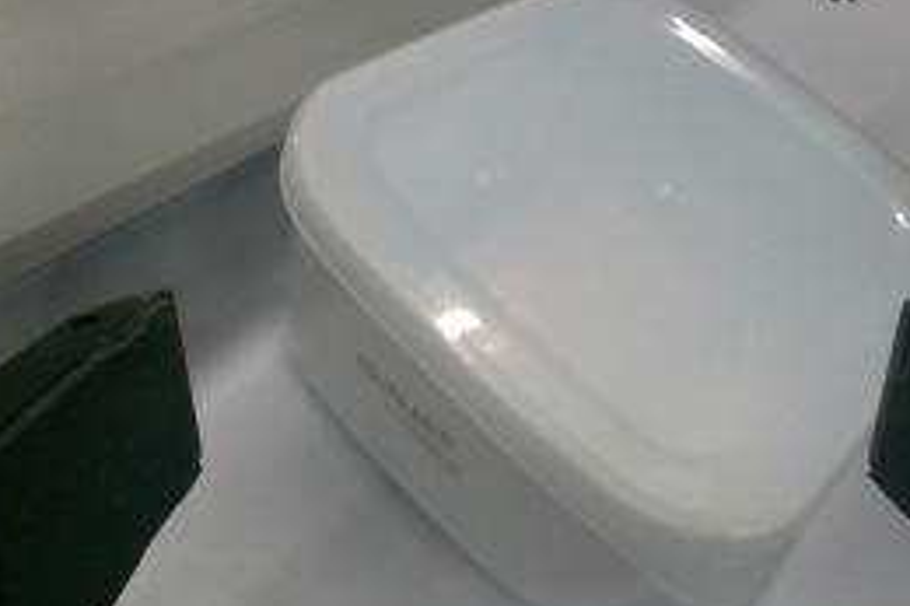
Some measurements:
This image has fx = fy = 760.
the container z distance from camera ... 14.2 centimeters
the container width, estimated ... 11.4 centimeters
